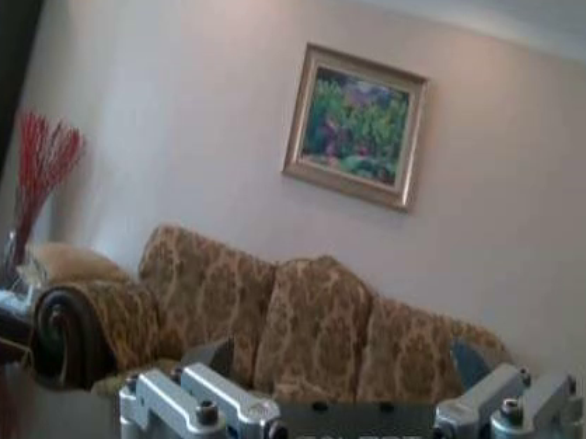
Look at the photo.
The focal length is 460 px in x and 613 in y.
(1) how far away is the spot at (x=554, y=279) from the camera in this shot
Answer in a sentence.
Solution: Along the camera's viewing axis, the spot at (x=554, y=279) is 2.66 meters out.
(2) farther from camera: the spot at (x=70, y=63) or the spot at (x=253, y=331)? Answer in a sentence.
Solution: Between the spot at (x=70, y=63) and the spot at (x=253, y=331), the object deeper in the scene is the spot at (x=70, y=63).
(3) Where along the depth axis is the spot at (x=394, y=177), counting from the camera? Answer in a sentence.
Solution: The spot at (x=394, y=177) lies at roughly 2.81 meters from the camera.
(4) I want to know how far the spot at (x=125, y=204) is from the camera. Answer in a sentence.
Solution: The spot at (x=125, y=204) sits 2.98 meters from the camera.
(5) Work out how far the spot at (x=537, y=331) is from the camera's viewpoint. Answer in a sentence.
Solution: The spot at (x=537, y=331) has a depth from the camera of 2.65 meters.
